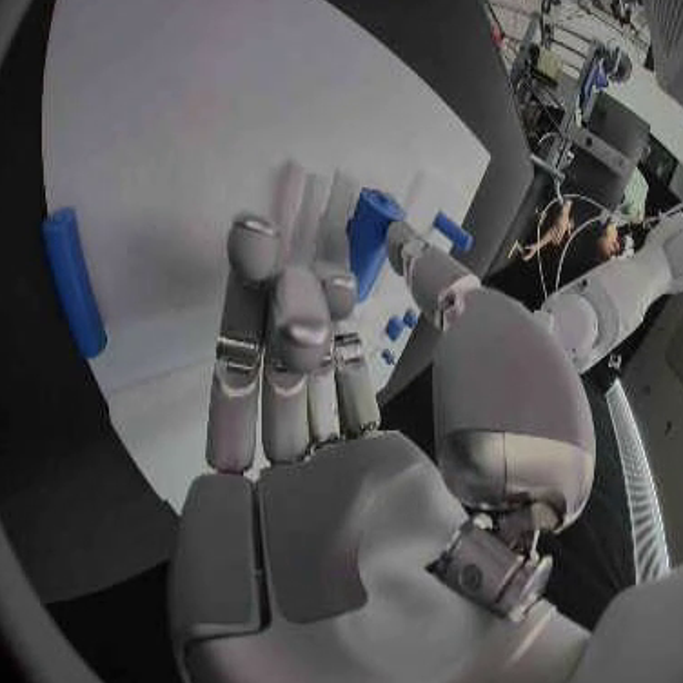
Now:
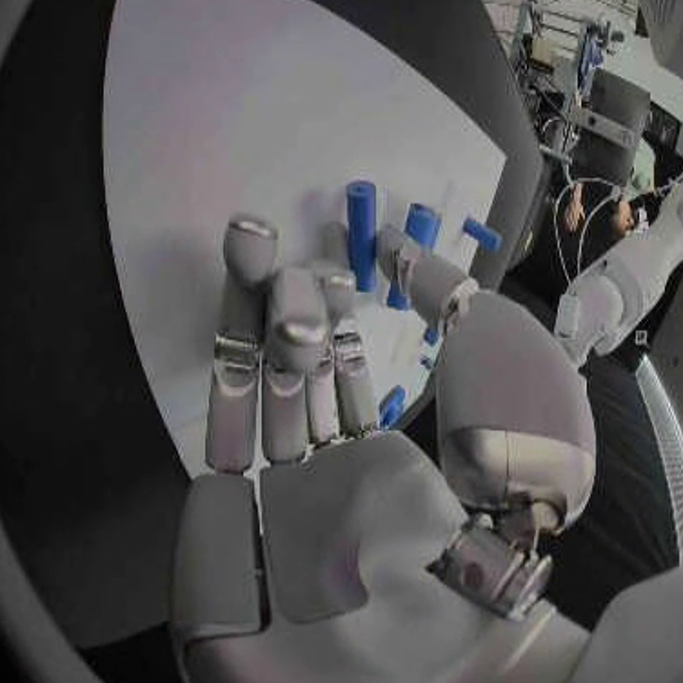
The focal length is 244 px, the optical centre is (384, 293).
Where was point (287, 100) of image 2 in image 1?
[234, 70]
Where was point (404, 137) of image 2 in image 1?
[368, 120]
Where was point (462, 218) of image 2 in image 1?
[432, 214]
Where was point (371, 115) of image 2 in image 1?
[330, 92]
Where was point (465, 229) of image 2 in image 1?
[436, 225]
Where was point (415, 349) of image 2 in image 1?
[376, 342]
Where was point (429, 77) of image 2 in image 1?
[405, 60]
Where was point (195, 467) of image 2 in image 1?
[136, 433]
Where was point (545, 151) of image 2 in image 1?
[537, 163]
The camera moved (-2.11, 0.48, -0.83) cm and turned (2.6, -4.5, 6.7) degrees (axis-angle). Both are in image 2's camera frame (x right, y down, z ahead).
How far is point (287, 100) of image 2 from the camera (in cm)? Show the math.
Match in image 1: (234, 70)
Lens distortion: too large to triangulate
Estimated depth: about 8.8 cm
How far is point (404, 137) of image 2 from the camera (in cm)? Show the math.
Match in image 1: (368, 120)
Lens distortion: too large to triangulate
Estimated depth: about 14.8 cm
